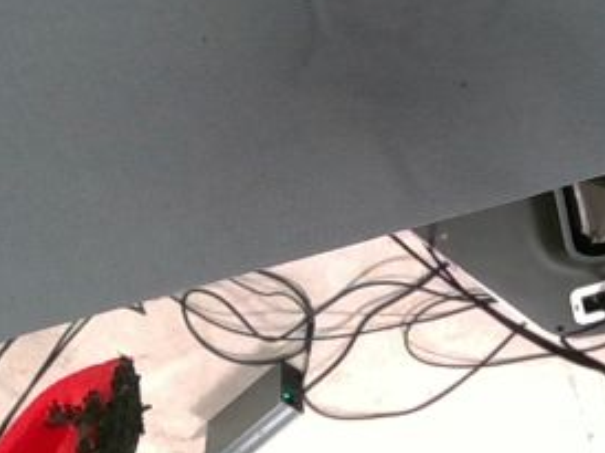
The z-distance from the camera to pixel 319,303 is 1.407 meters.
The z-distance from the camera to pixel 387,325 is 1.433 meters.
The z-distance from the camera to pixel 566,250 is 0.967 meters.
The z-distance from the camera to pixel 107,65 is 0.225 meters.
The z-distance from the camera to pixel 319,425 is 1.557 meters.
